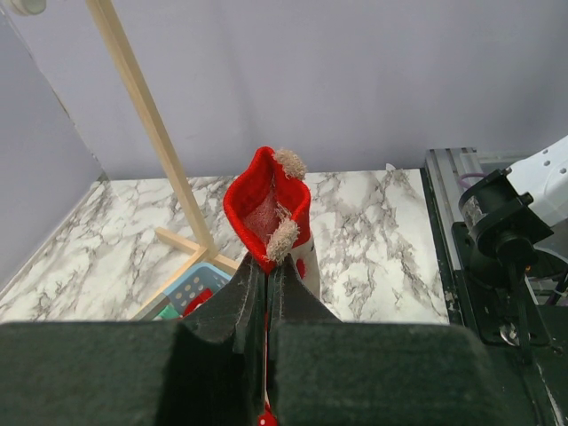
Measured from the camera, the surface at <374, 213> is 59.5 cm away.
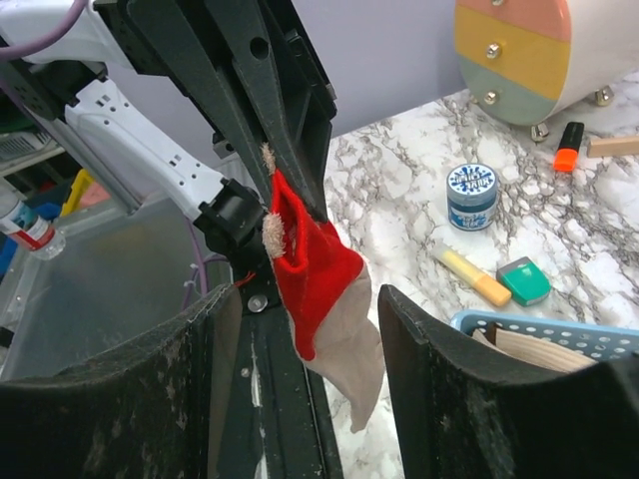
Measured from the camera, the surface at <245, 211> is 52.7 cm away.
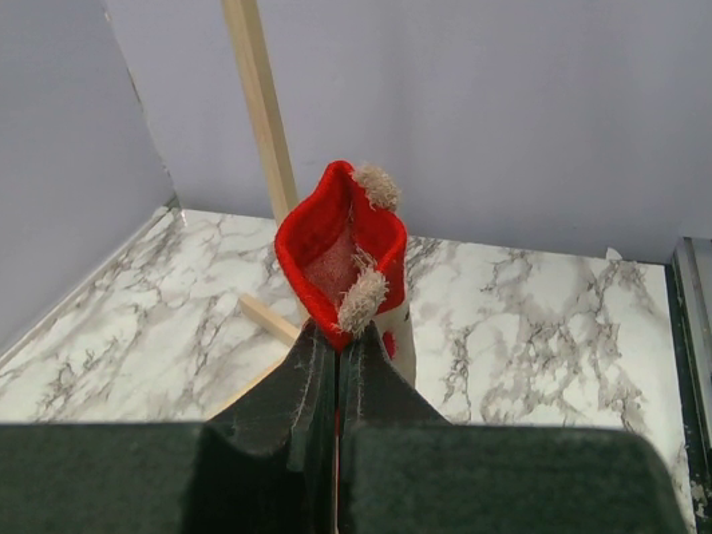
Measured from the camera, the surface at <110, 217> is 76.1 cm away.
